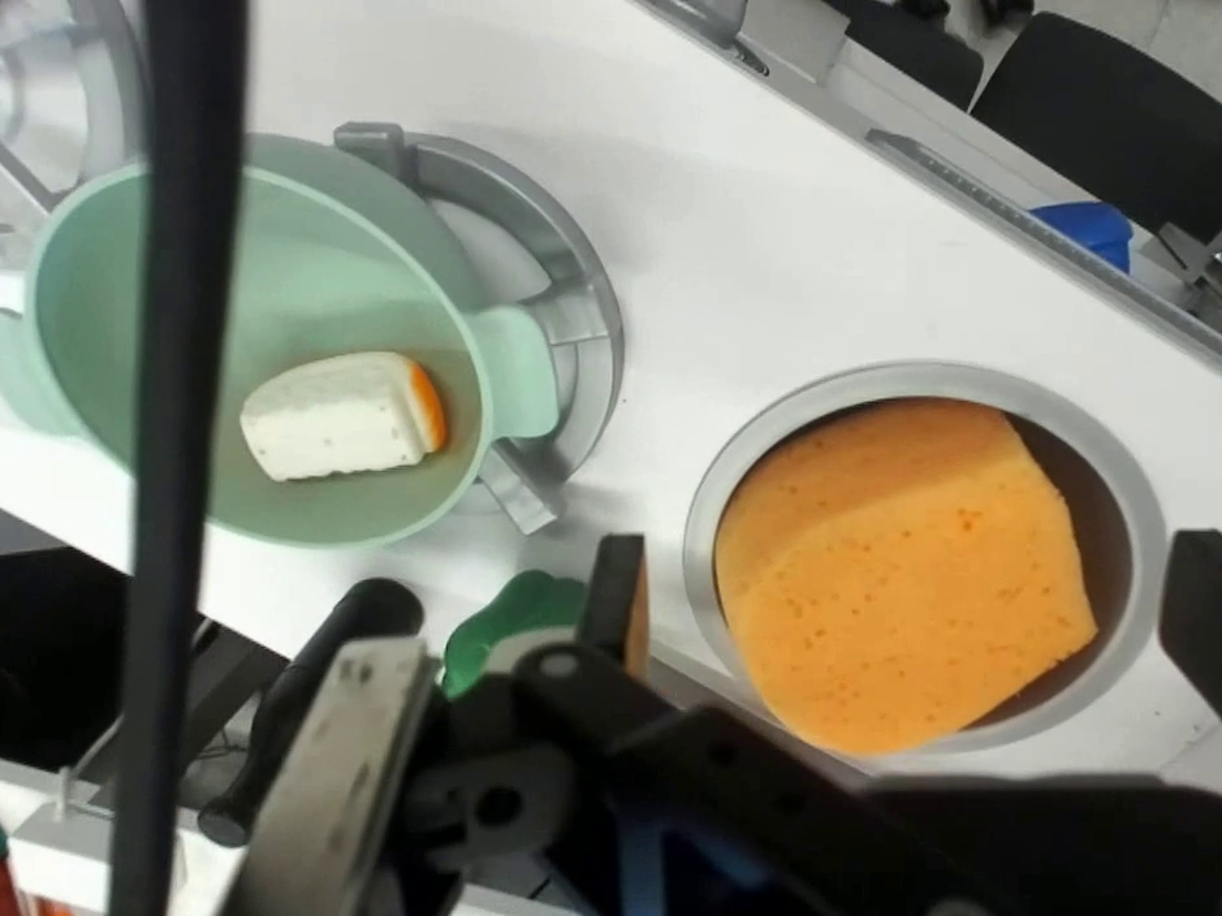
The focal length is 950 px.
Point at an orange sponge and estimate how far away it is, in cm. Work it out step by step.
Pixel: (898, 554)
Endpoints: (734, 637), (1065, 508)
Size in the image = sqrt((1065 - 734)^2 + (637 - 508)^2) = 355 px
Real size ≈ 11.5 cm
Depth = focal length * real size / size in the image = 950 * 11.5 / 355 = 30.8 cm
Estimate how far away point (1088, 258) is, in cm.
30.5
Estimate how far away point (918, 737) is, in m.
0.335
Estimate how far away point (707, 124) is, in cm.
27.1
